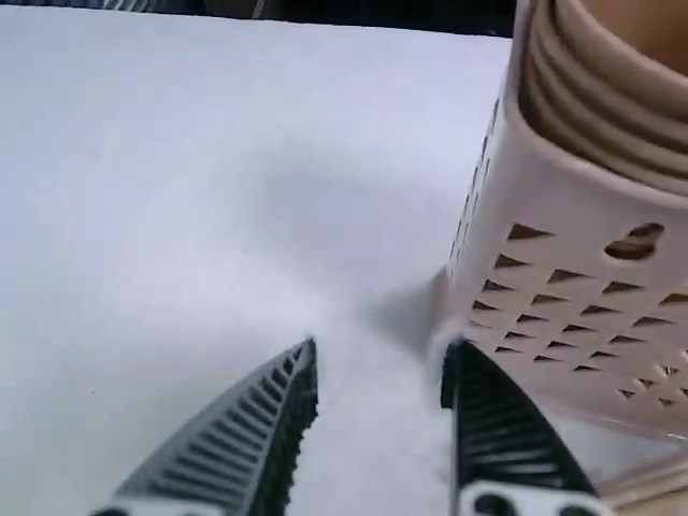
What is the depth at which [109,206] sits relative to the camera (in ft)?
0.984

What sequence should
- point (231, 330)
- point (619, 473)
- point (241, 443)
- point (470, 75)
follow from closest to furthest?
point (241, 443)
point (619, 473)
point (231, 330)
point (470, 75)

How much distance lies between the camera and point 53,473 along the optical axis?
0.219 metres

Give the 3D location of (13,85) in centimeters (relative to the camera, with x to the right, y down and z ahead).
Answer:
(-24.7, -13.1, 36.3)

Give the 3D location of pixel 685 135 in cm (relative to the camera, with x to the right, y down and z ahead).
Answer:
(6.7, -2.4, 9.6)

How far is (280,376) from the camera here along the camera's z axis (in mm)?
114

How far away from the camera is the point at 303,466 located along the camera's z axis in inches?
8.59

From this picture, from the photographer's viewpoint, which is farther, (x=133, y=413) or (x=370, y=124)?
(x=370, y=124)

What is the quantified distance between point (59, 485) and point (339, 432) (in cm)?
12.6

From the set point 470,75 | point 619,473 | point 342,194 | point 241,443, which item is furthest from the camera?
point 470,75

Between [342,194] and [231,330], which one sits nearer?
[231,330]

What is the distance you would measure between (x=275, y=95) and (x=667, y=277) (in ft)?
0.956

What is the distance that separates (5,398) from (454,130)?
0.301 m

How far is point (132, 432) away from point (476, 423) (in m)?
0.188

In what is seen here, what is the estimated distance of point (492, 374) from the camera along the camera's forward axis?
0.111m

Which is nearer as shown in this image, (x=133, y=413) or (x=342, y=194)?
(x=133, y=413)

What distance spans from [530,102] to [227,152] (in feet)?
0.799

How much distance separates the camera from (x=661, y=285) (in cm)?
12.8

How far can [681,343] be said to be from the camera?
0.150 m

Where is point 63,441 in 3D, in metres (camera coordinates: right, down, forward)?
(-0.130, 0.084, 0.226)

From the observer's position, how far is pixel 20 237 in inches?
11.38

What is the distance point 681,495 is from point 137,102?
391 millimetres

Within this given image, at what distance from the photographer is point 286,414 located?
0.104 metres
